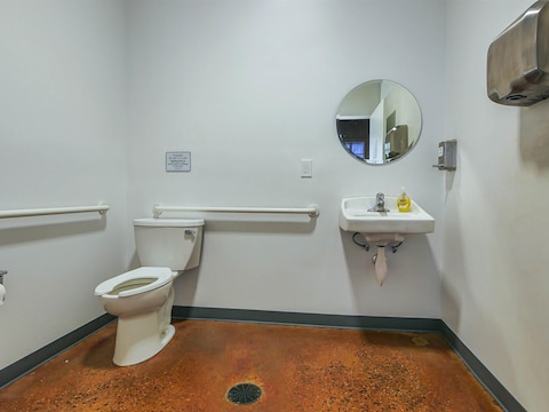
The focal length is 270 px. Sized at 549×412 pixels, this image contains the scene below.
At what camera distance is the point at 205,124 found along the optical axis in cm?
185

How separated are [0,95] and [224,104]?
1068 mm

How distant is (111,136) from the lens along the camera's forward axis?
6.03ft

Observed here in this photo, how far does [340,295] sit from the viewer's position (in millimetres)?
1735

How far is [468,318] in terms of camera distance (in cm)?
133

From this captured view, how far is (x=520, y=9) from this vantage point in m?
0.96

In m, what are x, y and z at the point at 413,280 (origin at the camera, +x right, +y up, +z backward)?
(0.91, -0.48, -1.67)

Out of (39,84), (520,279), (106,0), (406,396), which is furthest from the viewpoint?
(106,0)

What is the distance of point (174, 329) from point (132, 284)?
43 centimetres

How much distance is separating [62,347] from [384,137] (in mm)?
2248

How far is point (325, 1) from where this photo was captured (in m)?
1.68

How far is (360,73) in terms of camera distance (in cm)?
167

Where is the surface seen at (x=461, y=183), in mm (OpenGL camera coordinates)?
(1034, 123, -1402)

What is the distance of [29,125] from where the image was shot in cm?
136

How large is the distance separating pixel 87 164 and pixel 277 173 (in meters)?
1.15

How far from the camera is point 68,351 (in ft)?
5.10

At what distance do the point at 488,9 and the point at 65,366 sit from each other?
2694 millimetres

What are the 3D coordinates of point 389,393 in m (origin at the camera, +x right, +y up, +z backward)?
(0.52, -0.84, -1.16)

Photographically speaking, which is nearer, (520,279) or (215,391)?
(520,279)

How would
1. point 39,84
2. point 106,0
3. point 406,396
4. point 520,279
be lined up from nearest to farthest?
point 520,279 → point 406,396 → point 39,84 → point 106,0

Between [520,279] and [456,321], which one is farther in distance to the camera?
[456,321]

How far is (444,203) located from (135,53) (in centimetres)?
231
